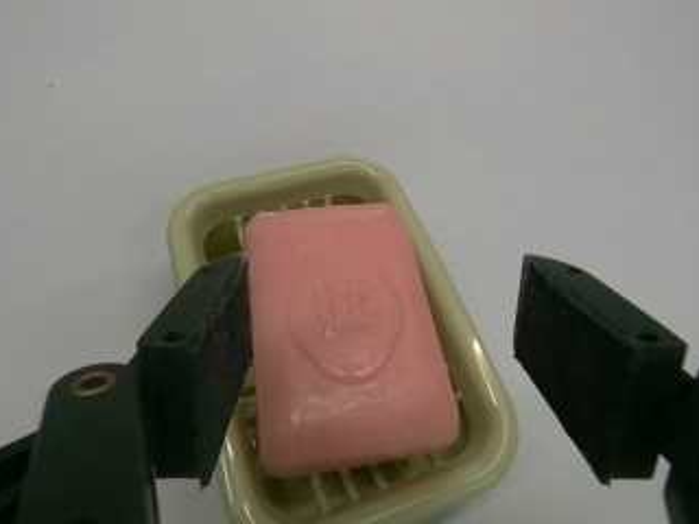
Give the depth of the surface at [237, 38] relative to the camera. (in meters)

Approximately 0.257 m

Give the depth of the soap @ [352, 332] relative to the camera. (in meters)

Approximately 0.127 m

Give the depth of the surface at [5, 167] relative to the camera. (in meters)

Approximately 0.198 m

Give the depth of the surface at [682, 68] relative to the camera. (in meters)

Approximately 0.281 m

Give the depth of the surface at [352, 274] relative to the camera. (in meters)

Approximately 0.136 m

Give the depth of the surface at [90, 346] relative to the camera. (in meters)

Approximately 0.163 m

